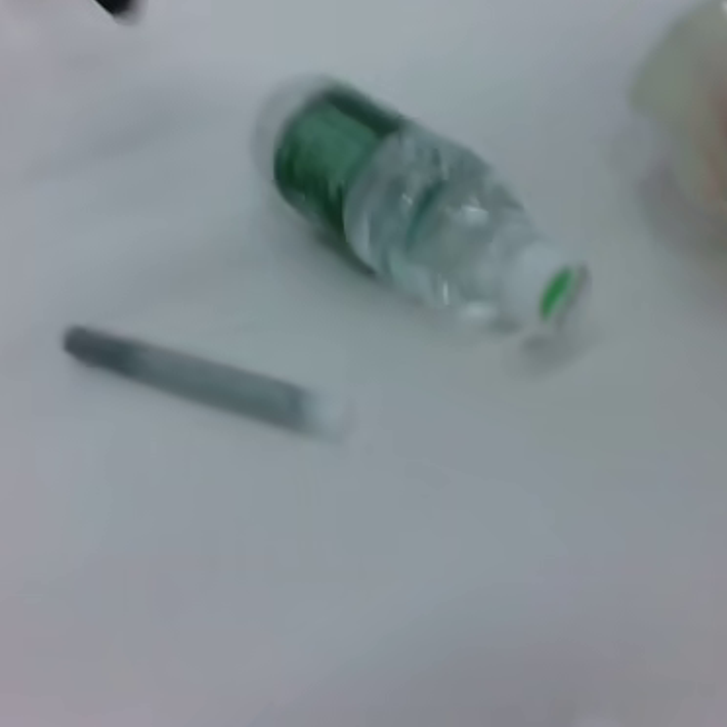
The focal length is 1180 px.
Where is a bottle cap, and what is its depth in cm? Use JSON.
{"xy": [544, 284], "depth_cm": 42.4}
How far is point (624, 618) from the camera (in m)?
0.35
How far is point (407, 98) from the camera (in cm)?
62.3
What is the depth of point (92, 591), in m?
0.39
